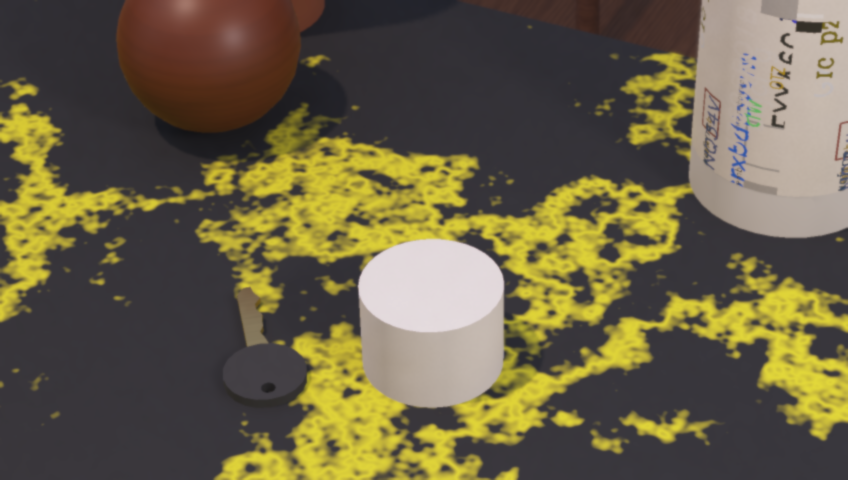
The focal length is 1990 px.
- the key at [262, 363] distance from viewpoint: 53.6 centimeters.
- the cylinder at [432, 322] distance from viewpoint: 51.2 centimeters.
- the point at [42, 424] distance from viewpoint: 52.4 centimeters.
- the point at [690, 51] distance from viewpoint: 236.9 centimeters.
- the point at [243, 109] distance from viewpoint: 60.3 centimeters.
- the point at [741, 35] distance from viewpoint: 54.6 centimeters.
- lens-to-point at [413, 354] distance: 51.5 centimeters.
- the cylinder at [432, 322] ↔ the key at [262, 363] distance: 5.3 centimeters.
